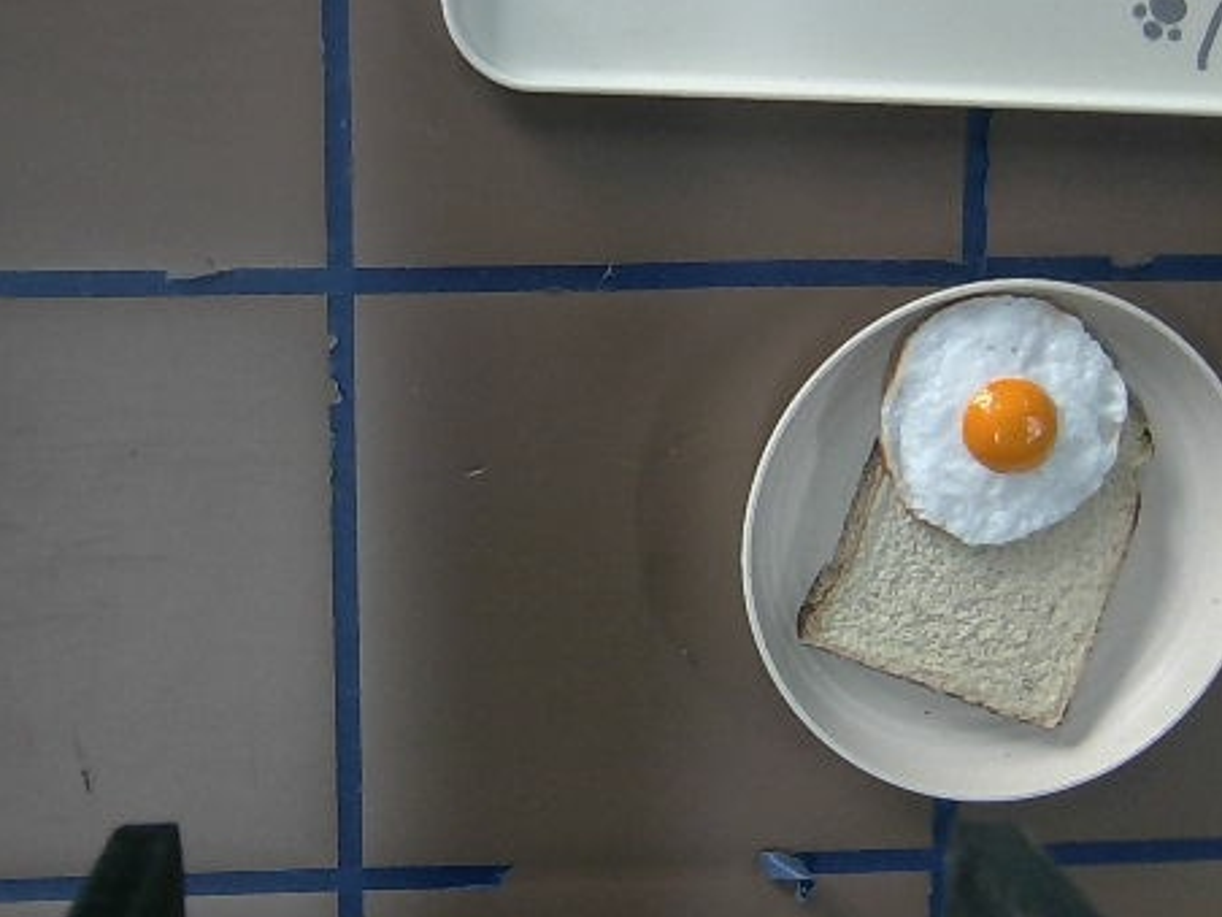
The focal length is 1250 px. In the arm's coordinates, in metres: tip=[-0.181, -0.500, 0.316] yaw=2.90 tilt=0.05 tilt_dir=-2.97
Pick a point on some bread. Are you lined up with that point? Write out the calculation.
Bread: at (985, 623)
Where the gripper would land: (455, 479)
Gap right in the image ~ 0.200 m
Gap up in the image ~ -0.058 m
Image right, in the arm's axes = (cos(yaw), sin(yaw)) = (cos(2.90), sin(2.90)) = (-0.971, 0.239)
Image up, in the arm's axes = (-sin(yaw), cos(yaw)) = (-0.239, -0.971)
Move = gap right * image right + gap up * image up = 0.200 * (-0.971, 0.239) + (-0.058) * (-0.239, -0.971) = (-0.180, 0.104) m
New position = tip + move = (-0.181, -0.500) + (-0.180, 0.104) = (-0.361, -0.396) m
Length of the move = sqrt((-0.180)**2 + 0.104**2) = 0.208 m
Lined up (within 0.02 m)? 0.208 >= 0.02, so no
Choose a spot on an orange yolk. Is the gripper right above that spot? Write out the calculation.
Orange yolk: at (1009, 415)
Where the gripper would land: (455, 479)
Gap right in the image ~ 0.197 m
Gap up in the image ~ 0.024 m
Image right, in the arm's axes = (cos(yaw), sin(yaw)) = (cos(2.90), sin(2.90)) = (-0.971, 0.239)
Image up, in the arm's axes = (-sin(yaw), cos(yaw)) = (-0.239, -0.971)
Move = gap right * image right + gap up * image up = 0.197 * (-0.971, 0.239) + 0.024 * (-0.239, -0.971) = (-0.197, 0.024) m
New position = tip + move = (-0.181, -0.500) + (-0.197, 0.024) = (-0.378, -0.476) m
Length of the move = sqrt((-0.197)**2 + 0.024**2) = 0.198 m
Lined up (within 0.02 m)? 0.198 >= 0.02, so no
